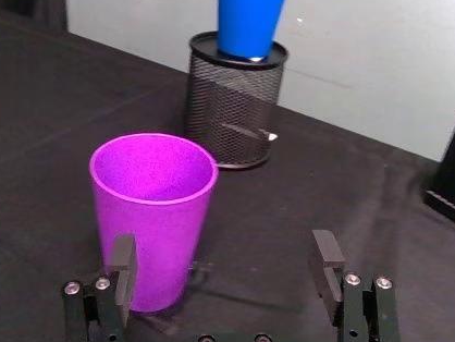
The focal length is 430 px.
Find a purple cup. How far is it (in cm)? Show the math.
Position in the image: (152, 179)
Edge pixels: (148, 133), (173, 303)
Apparent size = sqrt((173 - 148)^2 + (303 - 133)^2) = 172 px
Real size ≈ 9.6 cm
Distance from the camera = focal length * real size / apparent size = 430 * 9.6 / 172 = 24.0 cm
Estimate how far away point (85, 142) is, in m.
0.385
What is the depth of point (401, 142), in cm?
70.6
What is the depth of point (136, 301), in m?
0.229
